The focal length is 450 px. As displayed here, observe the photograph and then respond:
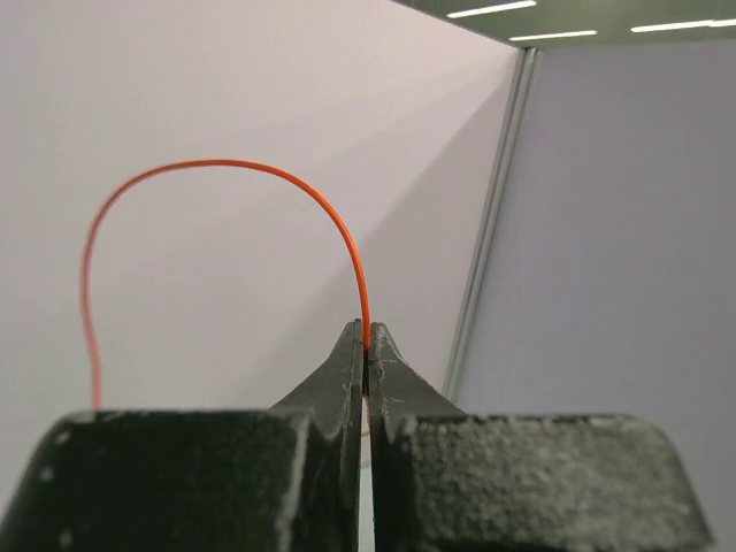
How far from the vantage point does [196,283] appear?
69.3 cm

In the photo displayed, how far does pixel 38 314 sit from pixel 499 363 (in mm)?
859

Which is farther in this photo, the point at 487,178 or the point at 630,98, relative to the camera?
the point at 487,178

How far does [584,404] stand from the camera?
0.854 m

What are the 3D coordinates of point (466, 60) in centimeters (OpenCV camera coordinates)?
(17.4, -40.4, 82.4)

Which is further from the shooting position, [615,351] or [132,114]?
[615,351]

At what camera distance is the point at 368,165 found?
31.05 inches

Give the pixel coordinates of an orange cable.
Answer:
[229,163]

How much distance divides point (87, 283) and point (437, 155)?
625mm

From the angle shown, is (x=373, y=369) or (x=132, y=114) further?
(x=132, y=114)

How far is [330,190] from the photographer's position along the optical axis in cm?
76.6

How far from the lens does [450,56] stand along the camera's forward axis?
80.1 cm

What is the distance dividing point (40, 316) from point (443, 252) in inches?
28.03

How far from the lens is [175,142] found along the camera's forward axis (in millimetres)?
606

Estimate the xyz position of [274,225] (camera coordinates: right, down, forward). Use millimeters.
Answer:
(-160, -87, 733)

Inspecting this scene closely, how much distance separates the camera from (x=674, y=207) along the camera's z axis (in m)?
0.715

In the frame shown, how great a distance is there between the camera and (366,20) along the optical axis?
2.266 feet

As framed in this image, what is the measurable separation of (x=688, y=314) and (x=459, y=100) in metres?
0.537
